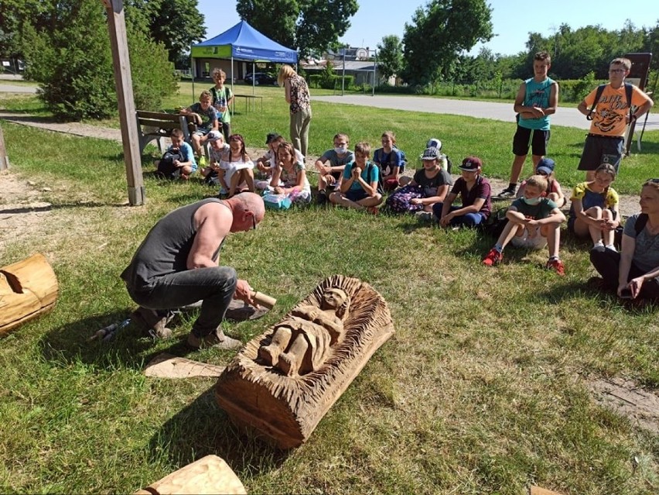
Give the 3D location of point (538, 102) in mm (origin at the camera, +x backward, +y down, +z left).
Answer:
(-6465, -1996, -2888)

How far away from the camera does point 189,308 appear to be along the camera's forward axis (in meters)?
3.59

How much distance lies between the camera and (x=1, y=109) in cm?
1545

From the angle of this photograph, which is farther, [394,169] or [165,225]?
[394,169]

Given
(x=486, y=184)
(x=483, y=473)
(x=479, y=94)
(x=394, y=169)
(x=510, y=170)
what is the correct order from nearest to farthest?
(x=483, y=473), (x=486, y=184), (x=394, y=169), (x=510, y=170), (x=479, y=94)

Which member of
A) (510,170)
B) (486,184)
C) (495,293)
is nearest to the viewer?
(495,293)

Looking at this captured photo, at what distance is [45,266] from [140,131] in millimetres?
5627

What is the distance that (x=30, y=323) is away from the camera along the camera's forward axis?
336 centimetres

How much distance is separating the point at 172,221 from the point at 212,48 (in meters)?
15.7

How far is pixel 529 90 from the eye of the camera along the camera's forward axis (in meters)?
6.50

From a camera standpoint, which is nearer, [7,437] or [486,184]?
[7,437]

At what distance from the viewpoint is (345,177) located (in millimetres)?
6297

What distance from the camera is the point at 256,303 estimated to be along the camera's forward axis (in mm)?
3641

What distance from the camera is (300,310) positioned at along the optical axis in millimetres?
2838

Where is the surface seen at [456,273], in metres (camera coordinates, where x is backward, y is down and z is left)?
(-4.53, 0.25, -1.23)

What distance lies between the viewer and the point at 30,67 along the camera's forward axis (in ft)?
43.2

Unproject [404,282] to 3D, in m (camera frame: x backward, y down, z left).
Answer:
(-4.35, 0.32, -0.69)

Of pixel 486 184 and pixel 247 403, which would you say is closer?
pixel 247 403

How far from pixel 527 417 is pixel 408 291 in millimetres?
1634

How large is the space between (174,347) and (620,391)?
2.95 meters

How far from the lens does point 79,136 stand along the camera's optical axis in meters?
11.1

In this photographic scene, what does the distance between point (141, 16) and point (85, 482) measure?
22.8m

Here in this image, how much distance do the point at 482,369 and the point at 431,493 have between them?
1.11 metres
